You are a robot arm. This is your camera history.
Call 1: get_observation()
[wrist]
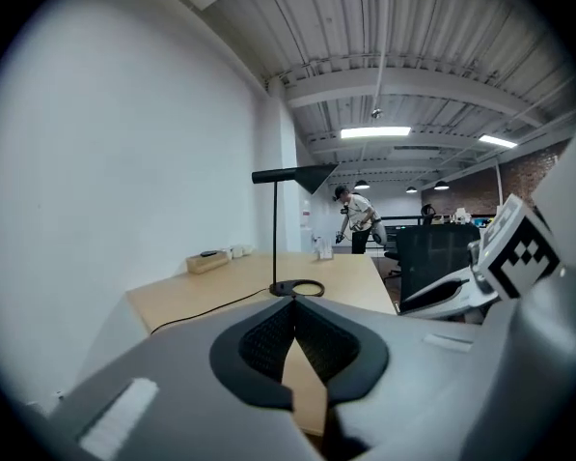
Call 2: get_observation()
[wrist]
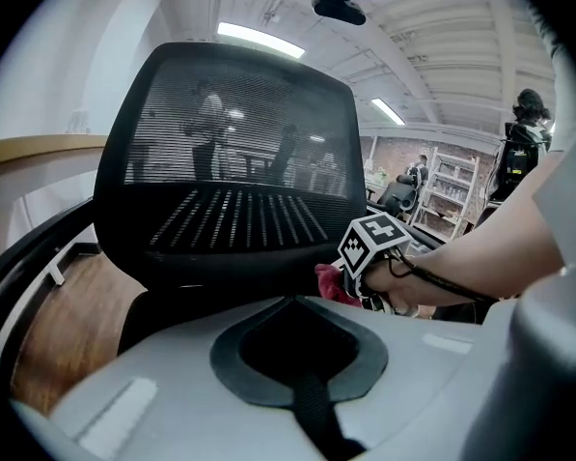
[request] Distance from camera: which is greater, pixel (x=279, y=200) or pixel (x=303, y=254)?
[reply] pixel (x=303, y=254)
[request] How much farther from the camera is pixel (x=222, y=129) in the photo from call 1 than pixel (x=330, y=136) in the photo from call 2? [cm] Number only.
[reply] 72.5
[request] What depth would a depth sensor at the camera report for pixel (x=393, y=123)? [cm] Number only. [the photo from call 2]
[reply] 316.8
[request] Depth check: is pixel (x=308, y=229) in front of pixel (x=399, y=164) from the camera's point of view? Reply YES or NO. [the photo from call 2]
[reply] YES.
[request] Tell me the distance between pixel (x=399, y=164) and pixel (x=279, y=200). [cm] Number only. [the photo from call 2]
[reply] 490.7
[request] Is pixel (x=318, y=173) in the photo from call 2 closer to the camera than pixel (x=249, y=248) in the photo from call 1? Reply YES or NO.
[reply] YES.
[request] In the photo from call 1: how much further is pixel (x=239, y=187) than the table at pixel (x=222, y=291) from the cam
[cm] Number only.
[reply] 69.6
